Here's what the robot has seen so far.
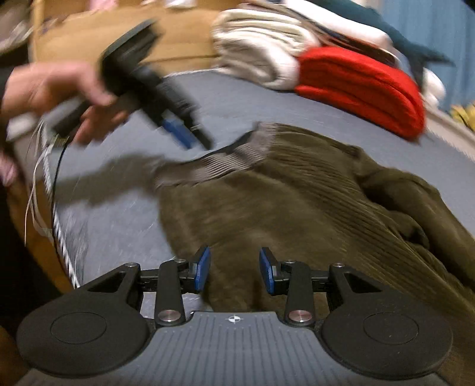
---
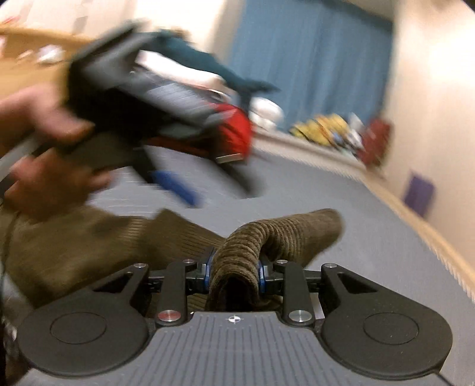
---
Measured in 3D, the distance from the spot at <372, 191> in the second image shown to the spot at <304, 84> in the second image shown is 1.303 m.
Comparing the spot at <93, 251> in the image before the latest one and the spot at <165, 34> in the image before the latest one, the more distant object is the spot at <165, 34> in the image before the latest one.
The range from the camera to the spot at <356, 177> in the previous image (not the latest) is 0.361 m.
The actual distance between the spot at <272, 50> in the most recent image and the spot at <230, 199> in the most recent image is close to 1.967 m.
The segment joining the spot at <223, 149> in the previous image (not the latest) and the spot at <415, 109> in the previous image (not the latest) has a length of 0.772 m.
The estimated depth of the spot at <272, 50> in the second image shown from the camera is 1.854 m.
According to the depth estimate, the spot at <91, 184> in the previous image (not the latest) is 0.309 m from the camera.
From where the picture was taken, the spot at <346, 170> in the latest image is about 1.484 m away.
